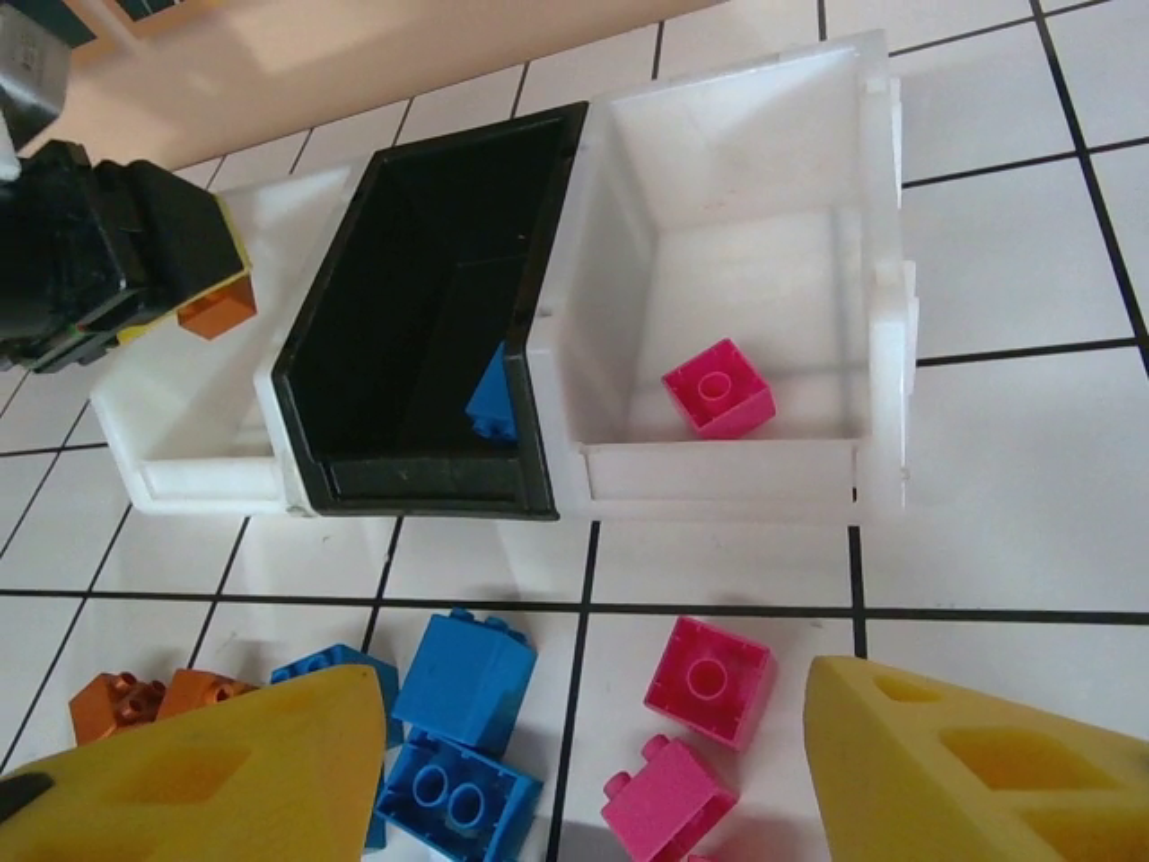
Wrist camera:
Q: If the pink lego at <711, 683> were shoved sideways into the blue lego at <464, 803>, which side of the pink lego at <711, 683> would take the hit, right or left, as the camera sees it?
A: left
Q: Would moving the gripper leftward in the image take it from the blue lego at <464, 803> toward the pink lego at <711, 683>?
A: no
Q: Trimming the picture strip by strip from its bottom, does the pink brick at <720, 394> survive longer than the pink lego at <711, 683>?
A: yes
Q: If y increases upward from the bottom of the image, is the y of the blue lego at <464, 803> minus the y of the pink brick at <720, 394> positive or negative?
A: negative
